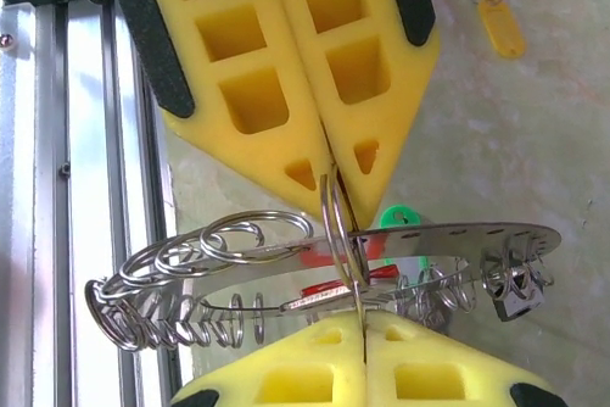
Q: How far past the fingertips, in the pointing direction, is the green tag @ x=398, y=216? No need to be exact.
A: about 14 centimeters
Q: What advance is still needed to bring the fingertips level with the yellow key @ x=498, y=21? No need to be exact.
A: about 25 centimeters
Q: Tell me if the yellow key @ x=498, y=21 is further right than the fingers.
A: yes
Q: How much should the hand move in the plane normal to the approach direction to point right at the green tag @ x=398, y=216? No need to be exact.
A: right: 2 centimeters; down: 6 centimeters
